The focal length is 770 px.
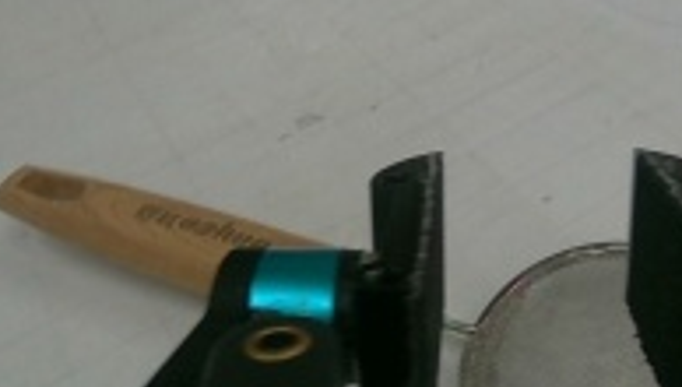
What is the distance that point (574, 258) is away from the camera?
0.604ft

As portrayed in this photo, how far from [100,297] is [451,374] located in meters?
0.098

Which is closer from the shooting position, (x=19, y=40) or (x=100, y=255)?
(x=100, y=255)

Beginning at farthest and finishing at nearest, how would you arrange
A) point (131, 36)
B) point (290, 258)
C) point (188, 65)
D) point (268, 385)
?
point (131, 36), point (188, 65), point (290, 258), point (268, 385)

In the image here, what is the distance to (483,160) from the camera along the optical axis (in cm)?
21.6

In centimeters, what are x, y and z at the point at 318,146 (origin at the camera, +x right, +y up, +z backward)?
(-0.6, 1.5, -23.7)

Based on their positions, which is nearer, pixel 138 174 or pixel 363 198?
pixel 363 198

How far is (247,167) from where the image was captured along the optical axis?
0.237m

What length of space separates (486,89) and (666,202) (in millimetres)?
155

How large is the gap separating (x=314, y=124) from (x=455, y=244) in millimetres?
70

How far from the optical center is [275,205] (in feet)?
0.729

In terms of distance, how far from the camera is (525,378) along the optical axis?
0.165 m

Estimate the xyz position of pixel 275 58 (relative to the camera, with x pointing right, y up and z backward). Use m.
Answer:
(-0.022, 0.048, -0.276)

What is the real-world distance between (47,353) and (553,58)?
0.169 m

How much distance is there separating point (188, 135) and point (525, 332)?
0.133 metres

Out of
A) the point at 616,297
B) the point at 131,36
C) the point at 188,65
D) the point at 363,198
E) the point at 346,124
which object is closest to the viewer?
the point at 616,297

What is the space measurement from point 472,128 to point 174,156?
9.4cm

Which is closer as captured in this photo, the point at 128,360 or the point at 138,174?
the point at 128,360

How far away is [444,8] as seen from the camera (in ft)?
0.907

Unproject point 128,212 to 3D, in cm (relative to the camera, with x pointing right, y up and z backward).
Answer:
(-5.2, -0.5, -20.3)

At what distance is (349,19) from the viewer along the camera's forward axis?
284 millimetres

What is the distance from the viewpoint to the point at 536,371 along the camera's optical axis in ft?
0.542

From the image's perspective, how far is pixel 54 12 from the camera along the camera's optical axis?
0.336 m
